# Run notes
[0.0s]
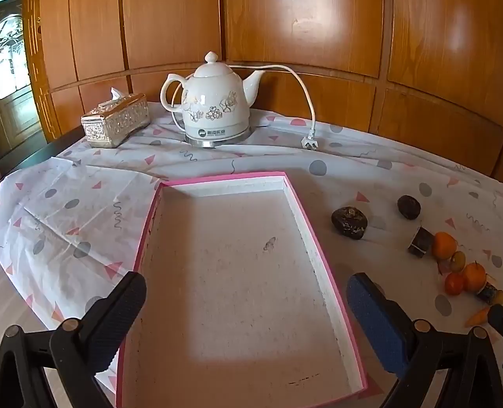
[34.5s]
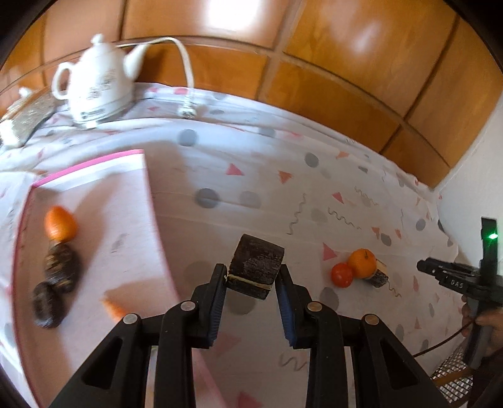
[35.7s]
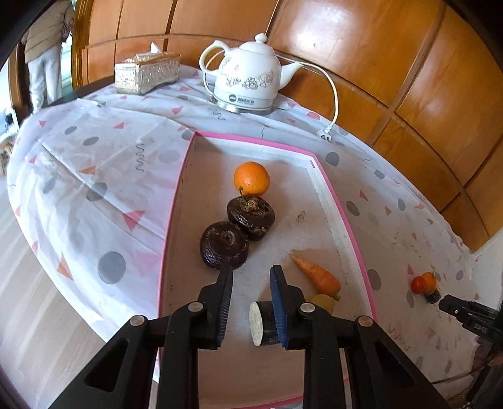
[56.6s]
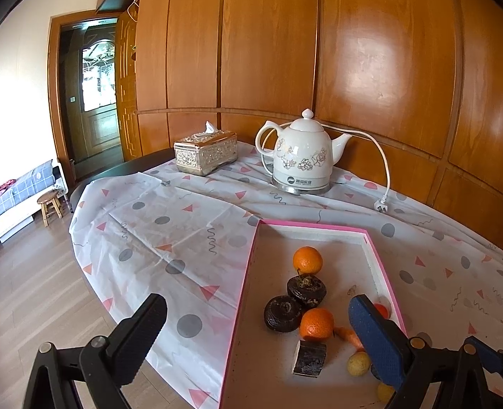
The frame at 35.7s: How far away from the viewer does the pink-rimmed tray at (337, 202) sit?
Roughly 9.0 inches.

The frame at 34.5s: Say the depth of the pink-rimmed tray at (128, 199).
Roughly 7.5 inches.

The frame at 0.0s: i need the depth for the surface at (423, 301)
Roughly 8.2 inches.

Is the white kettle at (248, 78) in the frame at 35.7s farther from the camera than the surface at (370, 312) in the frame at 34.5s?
Yes.

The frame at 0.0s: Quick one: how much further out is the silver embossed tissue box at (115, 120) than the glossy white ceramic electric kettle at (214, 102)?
Roughly 2.7 inches.

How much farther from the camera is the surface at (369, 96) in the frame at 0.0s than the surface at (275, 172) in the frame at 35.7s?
7.4 inches.

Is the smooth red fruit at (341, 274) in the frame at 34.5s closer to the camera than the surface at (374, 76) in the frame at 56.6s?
Yes.

